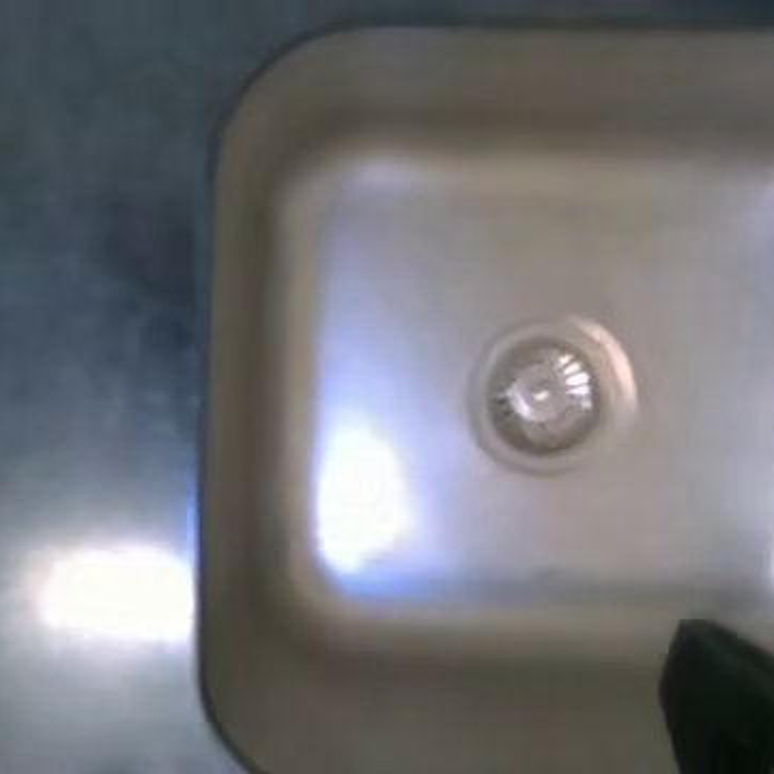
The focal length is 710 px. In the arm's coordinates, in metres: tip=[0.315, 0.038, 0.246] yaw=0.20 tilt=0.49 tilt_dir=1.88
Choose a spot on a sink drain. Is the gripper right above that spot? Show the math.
Sink drain: pixel (551, 390)
Spot straight below the gripper: (355, 454)
Error right in the image ≈ 0.092 m
Error up in the image ≈ 0.033 m
Image right, in the arm's axes = (cos(yaw), sin(yaw)) = (cos(0.20), sin(0.20)) = (0.980, 0.199)
Image up, in the arm's axes = (-sin(yaw), cos(yaw)) = (-0.199, 0.980)
Move = error right × image right + error up × image up = 0.092 × (0.980, 0.199) + 0.033 × (-0.199, 0.980) = (0.084, 0.051) m
New position = tip + move = (0.315, 0.038) + (0.084, 0.051) = (0.399, 0.089) m
Distance to move = √(0.084² + 0.051²) = 0.098 m
Lined up (within 0.02 m)? 0.098 ≥ 0.02, so no
